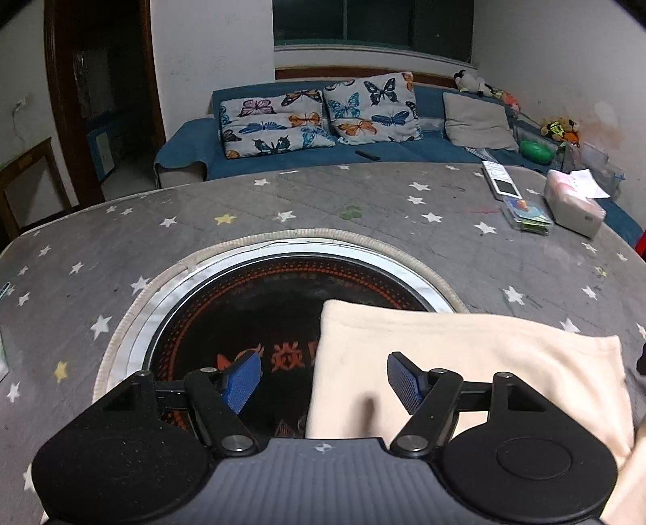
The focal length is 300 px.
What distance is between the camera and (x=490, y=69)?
6.632 ft

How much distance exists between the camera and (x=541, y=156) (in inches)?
60.99

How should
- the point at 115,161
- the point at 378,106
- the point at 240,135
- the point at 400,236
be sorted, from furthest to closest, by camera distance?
the point at 115,161, the point at 378,106, the point at 240,135, the point at 400,236

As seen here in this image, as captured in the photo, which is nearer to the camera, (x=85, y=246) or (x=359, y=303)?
(x=359, y=303)

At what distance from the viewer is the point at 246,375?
0.116 metres

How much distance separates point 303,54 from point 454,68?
4.764 feet

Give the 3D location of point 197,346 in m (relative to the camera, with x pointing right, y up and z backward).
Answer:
(-0.099, -0.048, -0.216)

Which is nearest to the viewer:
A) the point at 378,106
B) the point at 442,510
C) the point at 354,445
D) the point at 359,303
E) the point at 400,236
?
the point at 442,510

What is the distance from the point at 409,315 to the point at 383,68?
2.571 m

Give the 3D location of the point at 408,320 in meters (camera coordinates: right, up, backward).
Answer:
(0.064, -0.027, -0.225)

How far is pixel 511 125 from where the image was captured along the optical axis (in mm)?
1840

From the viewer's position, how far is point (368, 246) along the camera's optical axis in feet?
0.996

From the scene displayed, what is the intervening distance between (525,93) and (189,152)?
2.624 meters

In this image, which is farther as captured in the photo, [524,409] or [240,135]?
[240,135]

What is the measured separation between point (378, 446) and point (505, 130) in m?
2.493

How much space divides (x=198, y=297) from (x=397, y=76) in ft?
6.433

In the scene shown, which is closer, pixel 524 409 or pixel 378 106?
pixel 524 409

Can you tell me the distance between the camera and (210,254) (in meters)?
0.296

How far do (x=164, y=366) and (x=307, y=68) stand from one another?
2.201 m

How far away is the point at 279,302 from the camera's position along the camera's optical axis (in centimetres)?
25.0

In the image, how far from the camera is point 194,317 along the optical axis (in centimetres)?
23.7

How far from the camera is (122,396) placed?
0.241 ft

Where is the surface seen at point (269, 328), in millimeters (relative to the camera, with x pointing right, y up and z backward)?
(-43, -34, -230)
